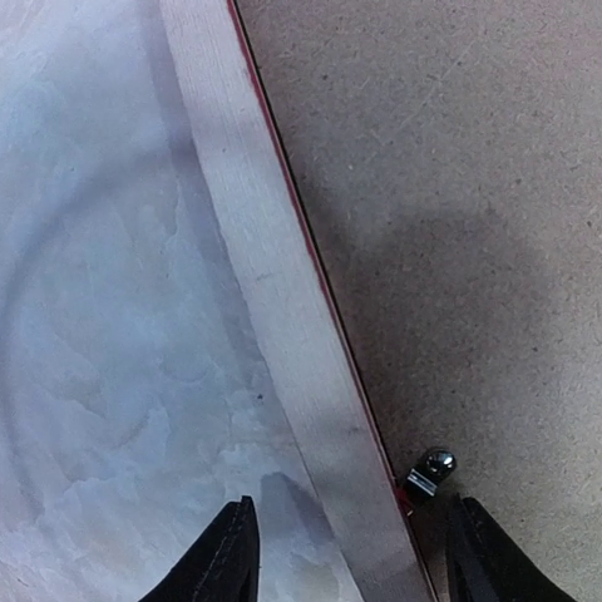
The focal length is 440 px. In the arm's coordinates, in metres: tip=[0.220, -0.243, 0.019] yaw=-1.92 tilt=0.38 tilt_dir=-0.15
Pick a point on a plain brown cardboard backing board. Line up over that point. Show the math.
Plain brown cardboard backing board: pixel (521, 172)
Where the gripper would land: (350, 521)
Offset right in the image ≈ 0.038 m
Offset up in the image ≈ 0.078 m
Image right, in the arm's axes = (cos(yaw), sin(yaw)) = (cos(-1.92), sin(-1.92)) = (-0.342, -0.940)
Image up, in the arm's axes = (-sin(yaw), cos(yaw)) = (0.940, -0.342)
Move = offset right * image right + offset up * image up = 0.038 * (-0.342, -0.940) + 0.078 * (0.940, -0.342) = (0.060, -0.062) m
Target = tip + move = (0.220, -0.243) + (0.060, -0.062) = (0.280, -0.305) m
Distance to move = sqrt(0.060^2 + (-0.062)^2) = 0.086 m
Already lined up (within 0.02 m)? 0.086 >= 0.02, so no
